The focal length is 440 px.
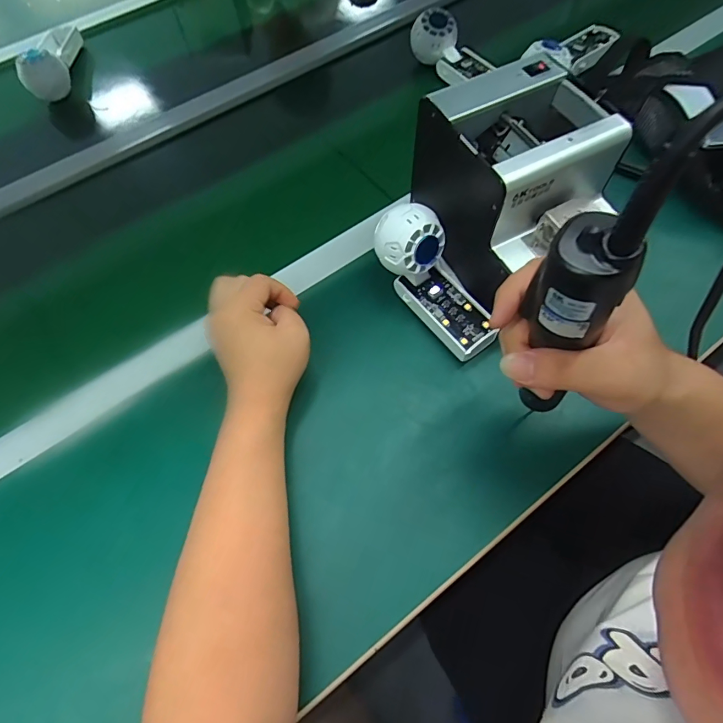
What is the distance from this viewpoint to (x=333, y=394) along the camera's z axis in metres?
0.401

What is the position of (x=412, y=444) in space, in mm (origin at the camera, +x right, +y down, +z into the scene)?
(45, 73, 388)

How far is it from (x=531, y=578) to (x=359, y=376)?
0.353 m

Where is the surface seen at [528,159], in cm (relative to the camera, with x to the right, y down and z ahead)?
(12.5, -15.1, 33.0)

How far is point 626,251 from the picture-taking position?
0.178 metres

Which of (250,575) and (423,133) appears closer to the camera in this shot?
(250,575)

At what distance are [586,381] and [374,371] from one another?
0.215 meters

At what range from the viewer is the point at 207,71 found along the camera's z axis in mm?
991

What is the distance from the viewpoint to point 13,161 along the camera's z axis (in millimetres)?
683

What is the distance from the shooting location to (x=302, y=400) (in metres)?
0.391

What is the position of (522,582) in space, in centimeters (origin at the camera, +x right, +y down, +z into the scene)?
(19.8, 27.2, 54.4)

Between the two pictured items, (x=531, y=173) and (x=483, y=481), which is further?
(x=483, y=481)

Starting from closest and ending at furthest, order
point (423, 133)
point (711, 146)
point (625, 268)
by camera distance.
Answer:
point (625, 268) < point (423, 133) < point (711, 146)

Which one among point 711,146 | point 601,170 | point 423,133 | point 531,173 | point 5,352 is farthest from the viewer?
point 5,352

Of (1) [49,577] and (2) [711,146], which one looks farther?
(2) [711,146]

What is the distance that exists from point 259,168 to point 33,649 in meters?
0.640

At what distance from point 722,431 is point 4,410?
3.315ft

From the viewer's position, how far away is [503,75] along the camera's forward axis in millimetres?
377

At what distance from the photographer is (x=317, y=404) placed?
393 mm

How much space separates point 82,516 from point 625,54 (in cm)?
77.1

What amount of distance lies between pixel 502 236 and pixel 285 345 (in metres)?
0.206

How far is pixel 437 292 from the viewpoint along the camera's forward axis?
1.392 ft

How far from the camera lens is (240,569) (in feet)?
0.984
